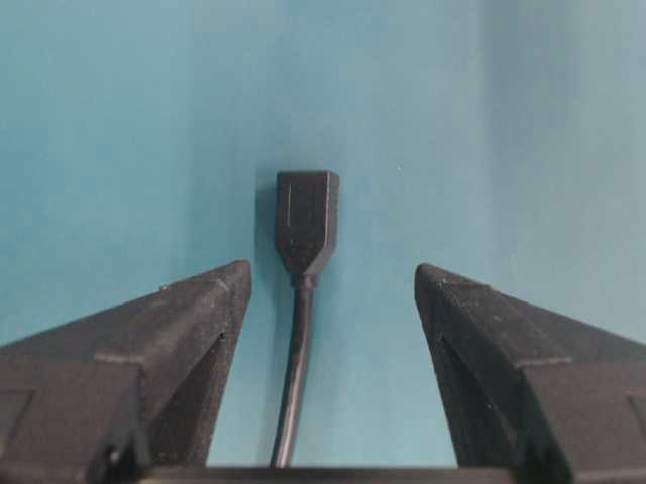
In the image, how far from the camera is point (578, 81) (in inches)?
7.30

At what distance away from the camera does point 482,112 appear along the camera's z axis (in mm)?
184

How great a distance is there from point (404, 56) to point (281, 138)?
0.139ft

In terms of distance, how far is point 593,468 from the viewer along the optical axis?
6.3cm

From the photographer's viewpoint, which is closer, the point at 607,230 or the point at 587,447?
the point at 587,447

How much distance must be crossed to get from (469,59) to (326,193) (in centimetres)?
5.9

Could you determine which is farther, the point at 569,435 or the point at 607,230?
the point at 607,230

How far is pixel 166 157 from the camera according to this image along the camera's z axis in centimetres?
18.2

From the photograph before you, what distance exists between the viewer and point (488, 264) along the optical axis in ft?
0.598

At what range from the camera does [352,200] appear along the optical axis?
0.598 feet

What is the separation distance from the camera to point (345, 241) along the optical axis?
0.182 metres

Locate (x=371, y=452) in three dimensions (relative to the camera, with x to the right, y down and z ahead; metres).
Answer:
(0.017, 0.060, 0.179)

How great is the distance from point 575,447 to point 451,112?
13.1 cm

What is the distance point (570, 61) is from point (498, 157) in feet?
0.118

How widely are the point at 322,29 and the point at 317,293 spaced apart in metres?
0.076

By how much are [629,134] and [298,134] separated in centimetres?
9.6

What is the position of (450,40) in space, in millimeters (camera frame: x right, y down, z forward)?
(40, -57, 184)

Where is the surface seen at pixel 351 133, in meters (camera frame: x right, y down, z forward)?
(0.011, -0.030, 0.183)

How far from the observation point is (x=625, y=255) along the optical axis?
0.184 meters

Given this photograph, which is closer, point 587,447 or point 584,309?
point 587,447

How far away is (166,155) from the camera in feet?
0.598
